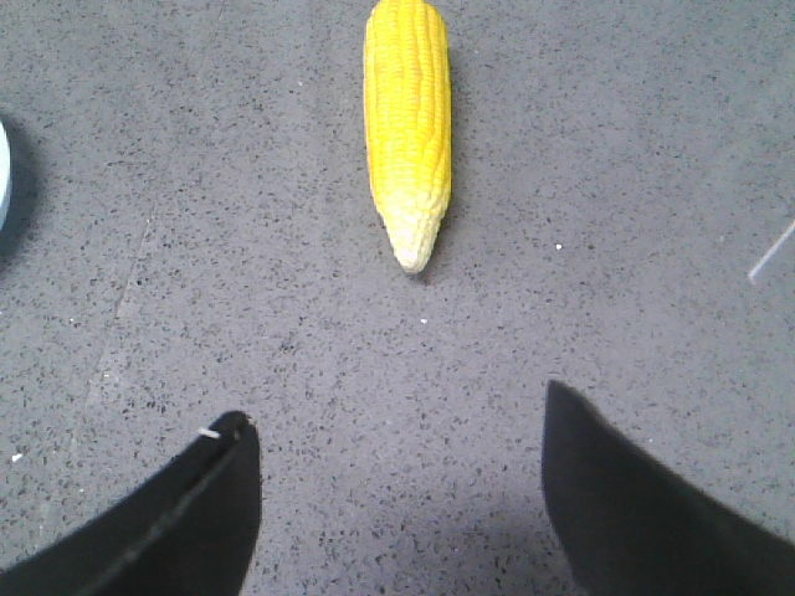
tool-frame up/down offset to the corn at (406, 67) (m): 0.064 up
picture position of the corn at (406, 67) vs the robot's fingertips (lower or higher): higher
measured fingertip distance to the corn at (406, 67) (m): 0.263
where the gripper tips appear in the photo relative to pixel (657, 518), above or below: above
